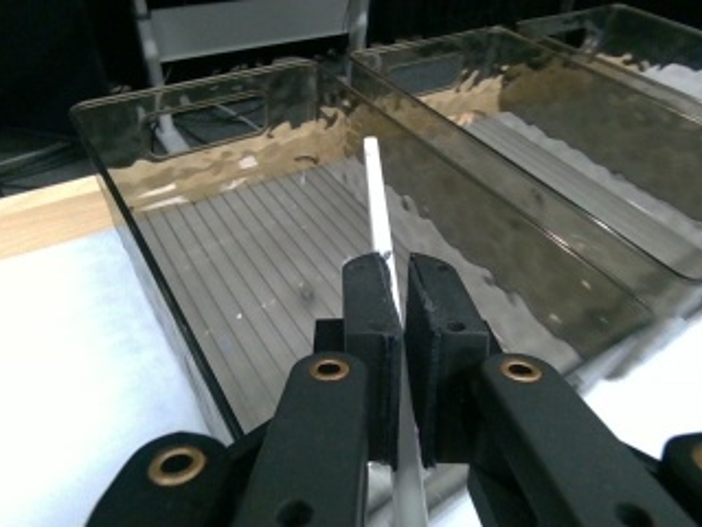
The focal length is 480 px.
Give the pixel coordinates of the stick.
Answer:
(378,207)

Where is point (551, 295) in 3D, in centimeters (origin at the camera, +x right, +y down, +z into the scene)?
(9.2, 1.5, 21.8)

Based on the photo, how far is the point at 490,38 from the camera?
0.402 metres

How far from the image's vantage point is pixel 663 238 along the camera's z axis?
1.085ft

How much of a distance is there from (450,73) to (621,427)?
302 millimetres

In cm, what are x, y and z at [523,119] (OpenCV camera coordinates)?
(15.3, -12.7, 42.0)

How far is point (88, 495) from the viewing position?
0.193 meters

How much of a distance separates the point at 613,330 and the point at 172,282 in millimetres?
234

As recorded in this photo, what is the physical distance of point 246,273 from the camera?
282 mm

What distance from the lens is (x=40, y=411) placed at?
0.217m

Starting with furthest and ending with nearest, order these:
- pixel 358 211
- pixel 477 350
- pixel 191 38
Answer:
pixel 191 38
pixel 358 211
pixel 477 350

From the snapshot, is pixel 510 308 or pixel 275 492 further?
pixel 510 308

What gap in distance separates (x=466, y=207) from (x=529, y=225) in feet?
0.131

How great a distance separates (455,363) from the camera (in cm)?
7.7

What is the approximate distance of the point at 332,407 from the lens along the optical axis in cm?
6.3

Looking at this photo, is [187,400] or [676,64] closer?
[187,400]

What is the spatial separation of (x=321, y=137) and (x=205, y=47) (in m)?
1.425

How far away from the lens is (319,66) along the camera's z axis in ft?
1.056
